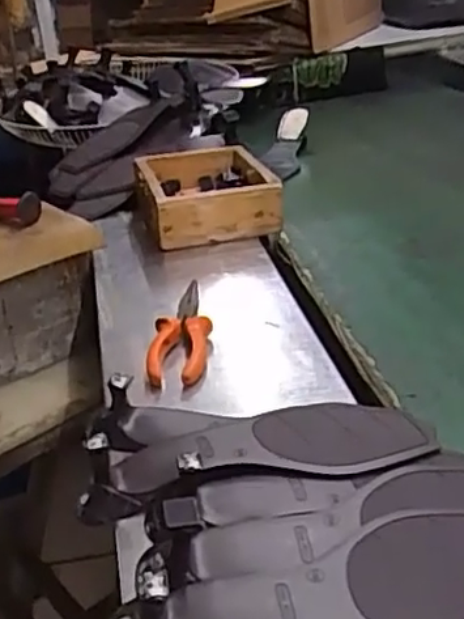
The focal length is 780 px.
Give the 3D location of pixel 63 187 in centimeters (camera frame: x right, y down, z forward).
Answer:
(-24.5, -17.7, 111.2)

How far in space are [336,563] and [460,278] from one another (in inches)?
17.96

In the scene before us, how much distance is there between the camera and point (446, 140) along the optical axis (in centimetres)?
133.6

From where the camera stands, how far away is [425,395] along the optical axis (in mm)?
654

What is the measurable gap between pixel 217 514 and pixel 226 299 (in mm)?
332

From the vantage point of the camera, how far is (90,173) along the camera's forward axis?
3.613 feet

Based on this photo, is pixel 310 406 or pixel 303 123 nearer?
pixel 310 406

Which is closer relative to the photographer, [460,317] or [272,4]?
[460,317]

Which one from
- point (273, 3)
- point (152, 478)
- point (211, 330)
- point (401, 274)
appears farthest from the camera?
point (273, 3)

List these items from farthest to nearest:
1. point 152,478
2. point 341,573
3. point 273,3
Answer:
point 273,3, point 152,478, point 341,573

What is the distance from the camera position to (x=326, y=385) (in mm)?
649

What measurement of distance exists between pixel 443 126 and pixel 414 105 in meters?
0.18

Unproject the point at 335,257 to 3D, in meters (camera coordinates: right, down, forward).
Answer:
(0.120, -0.061, 0.913)

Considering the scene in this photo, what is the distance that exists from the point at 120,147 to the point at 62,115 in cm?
18.5

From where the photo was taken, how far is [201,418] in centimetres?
60.5

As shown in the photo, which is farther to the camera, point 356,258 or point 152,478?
point 356,258

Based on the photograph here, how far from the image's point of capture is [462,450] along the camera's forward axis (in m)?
0.57

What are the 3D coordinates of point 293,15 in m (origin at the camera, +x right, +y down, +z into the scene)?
(0.131, -0.627, 1.649)

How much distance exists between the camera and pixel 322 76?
5.649ft

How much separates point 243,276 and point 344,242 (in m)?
0.15

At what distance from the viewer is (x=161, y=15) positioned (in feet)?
5.78

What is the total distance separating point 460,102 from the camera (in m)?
1.48

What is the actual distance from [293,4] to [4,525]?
46.04 inches
